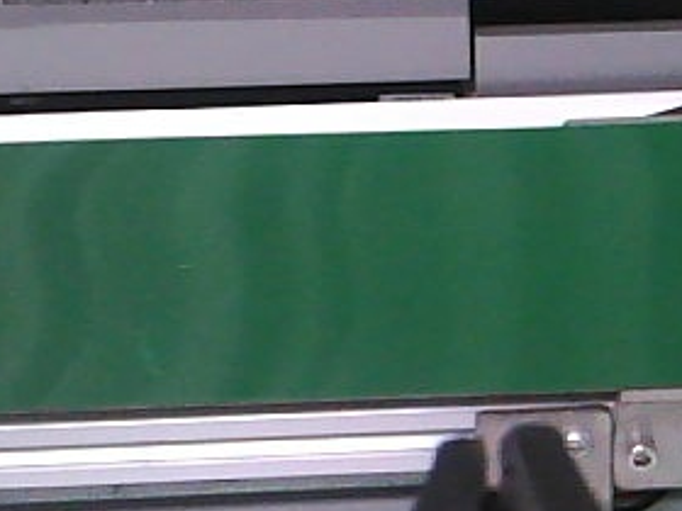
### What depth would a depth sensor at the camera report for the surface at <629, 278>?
32.8 centimetres

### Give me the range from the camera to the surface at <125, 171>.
40.8 centimetres

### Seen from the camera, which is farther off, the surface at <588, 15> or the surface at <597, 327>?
the surface at <588, 15>

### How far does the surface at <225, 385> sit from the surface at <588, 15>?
35.8 centimetres

